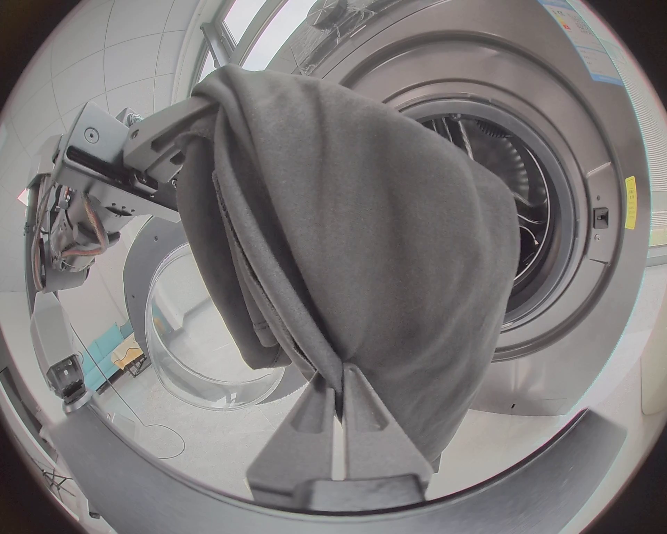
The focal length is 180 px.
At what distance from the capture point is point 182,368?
0.907ft

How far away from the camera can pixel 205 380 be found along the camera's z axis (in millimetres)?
280

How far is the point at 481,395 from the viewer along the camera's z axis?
26.8 cm

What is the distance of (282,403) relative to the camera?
587 millimetres

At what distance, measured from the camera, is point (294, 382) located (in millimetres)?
333
